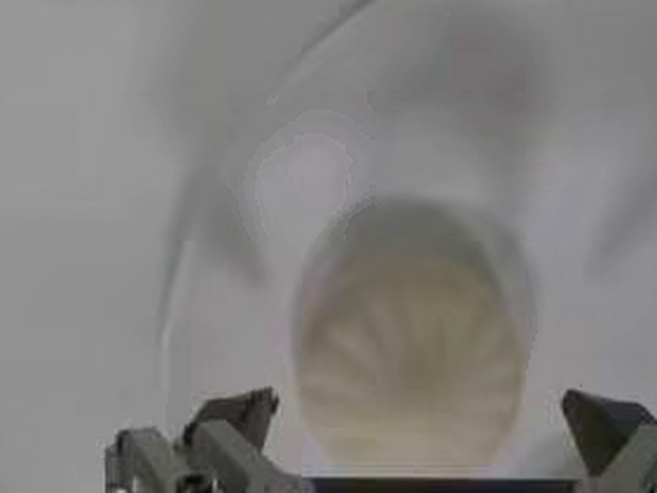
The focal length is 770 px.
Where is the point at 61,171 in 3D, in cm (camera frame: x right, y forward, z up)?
(-9.2, 27.3, 2.6)

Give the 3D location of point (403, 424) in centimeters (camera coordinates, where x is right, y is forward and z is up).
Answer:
(2.7, 27.6, -6.4)

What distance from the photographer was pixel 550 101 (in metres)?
0.26

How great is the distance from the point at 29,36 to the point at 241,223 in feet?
0.33

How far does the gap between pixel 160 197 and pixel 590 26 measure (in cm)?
16.0

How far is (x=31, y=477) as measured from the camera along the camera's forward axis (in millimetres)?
283

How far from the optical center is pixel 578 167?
0.873 ft

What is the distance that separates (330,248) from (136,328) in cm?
7.5

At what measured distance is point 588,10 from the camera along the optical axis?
0.25 m

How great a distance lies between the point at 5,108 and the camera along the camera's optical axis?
0.27m

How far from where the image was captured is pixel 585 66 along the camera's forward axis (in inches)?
10.10

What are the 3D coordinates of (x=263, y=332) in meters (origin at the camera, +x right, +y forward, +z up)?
(-0.022, 0.270, -0.030)

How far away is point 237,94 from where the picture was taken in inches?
10.62

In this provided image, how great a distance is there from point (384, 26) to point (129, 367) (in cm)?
14.9

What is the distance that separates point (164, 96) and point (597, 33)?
0.496ft

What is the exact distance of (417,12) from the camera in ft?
0.84

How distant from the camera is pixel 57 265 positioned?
0.28m

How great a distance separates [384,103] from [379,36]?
0.074 ft
